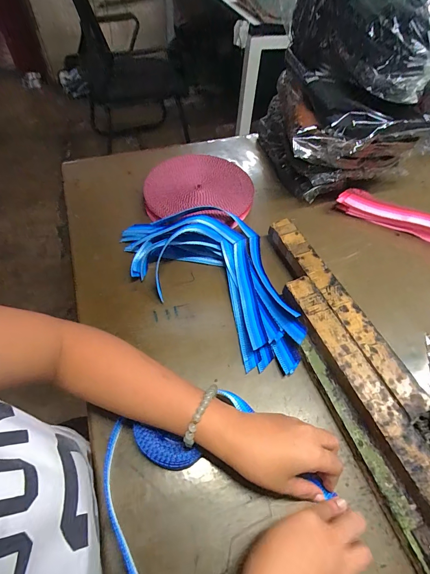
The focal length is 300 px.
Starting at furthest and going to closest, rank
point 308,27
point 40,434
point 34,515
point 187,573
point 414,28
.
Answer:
1. point 308,27
2. point 414,28
3. point 187,573
4. point 40,434
5. point 34,515

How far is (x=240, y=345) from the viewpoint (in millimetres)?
418

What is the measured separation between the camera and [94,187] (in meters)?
0.628

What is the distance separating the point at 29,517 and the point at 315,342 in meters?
0.335

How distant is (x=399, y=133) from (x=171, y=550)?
0.612 meters

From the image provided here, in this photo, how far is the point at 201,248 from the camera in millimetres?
487

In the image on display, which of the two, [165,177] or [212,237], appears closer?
[212,237]

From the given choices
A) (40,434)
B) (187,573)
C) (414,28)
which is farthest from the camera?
(414,28)

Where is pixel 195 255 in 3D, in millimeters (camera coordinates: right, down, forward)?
(-32, -53, 498)

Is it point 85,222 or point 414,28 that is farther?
point 85,222

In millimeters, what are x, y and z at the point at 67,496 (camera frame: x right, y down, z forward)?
(-108, 154, 225)

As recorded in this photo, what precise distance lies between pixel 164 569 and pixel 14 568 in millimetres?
173

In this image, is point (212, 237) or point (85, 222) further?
point (85, 222)

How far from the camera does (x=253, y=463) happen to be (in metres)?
0.287

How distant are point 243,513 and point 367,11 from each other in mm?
639

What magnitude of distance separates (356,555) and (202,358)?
24.1 cm

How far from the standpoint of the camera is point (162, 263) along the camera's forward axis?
19.68 inches

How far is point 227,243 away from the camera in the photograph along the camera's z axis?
0.473 metres

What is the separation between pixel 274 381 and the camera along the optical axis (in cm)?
39.5

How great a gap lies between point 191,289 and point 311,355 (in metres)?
0.198

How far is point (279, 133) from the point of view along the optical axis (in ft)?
2.020

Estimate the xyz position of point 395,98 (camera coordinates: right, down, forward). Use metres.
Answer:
(0.253, -0.264, 0.424)

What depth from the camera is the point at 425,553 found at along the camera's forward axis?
0.957ft
